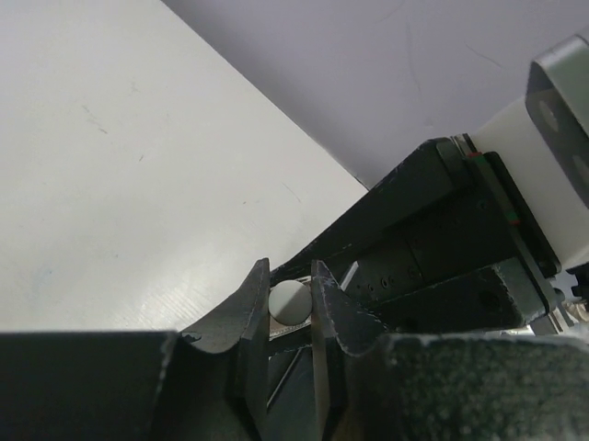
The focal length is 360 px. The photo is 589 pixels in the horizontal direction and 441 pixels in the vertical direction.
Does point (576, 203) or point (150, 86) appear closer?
point (576, 203)

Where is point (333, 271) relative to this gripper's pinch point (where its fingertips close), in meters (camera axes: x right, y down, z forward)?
(0.019, 0.004, 0.021)

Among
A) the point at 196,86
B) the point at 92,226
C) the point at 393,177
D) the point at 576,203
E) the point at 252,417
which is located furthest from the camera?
the point at 196,86

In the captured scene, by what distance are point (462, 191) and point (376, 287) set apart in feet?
0.240

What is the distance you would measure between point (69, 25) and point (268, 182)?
0.409 m

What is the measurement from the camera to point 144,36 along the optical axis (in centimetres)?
64.1

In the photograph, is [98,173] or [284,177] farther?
[284,177]

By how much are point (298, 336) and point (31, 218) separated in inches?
17.88

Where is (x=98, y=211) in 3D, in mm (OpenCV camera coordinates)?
(-273, -20, 496)

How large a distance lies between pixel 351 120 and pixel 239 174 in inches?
9.94

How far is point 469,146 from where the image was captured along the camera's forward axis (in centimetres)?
13.9

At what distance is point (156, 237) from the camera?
520mm

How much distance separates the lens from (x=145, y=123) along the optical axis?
0.579 m

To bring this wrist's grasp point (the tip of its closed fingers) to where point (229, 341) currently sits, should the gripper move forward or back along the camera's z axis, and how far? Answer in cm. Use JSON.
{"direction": "back", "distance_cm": 7.9}

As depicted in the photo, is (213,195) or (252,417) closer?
(252,417)

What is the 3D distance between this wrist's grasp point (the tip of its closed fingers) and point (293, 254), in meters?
0.464

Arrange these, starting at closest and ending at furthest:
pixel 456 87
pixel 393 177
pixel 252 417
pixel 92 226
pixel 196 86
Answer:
pixel 252 417 < pixel 393 177 < pixel 92 226 < pixel 456 87 < pixel 196 86

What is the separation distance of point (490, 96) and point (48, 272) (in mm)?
676

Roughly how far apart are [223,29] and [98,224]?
1.529ft

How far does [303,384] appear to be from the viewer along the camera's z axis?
531mm

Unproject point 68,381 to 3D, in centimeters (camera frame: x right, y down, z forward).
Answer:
(-2.0, 1.4, 3.2)

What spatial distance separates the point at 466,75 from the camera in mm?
558

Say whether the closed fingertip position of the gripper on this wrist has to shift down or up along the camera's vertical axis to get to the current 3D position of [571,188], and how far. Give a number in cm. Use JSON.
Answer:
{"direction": "up", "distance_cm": 2.9}

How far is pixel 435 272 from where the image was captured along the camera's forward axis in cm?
15.5

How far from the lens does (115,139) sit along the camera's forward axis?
0.546 metres

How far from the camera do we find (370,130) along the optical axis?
0.705 meters

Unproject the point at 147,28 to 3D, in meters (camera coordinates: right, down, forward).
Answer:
(-0.270, -0.359, 0.651)
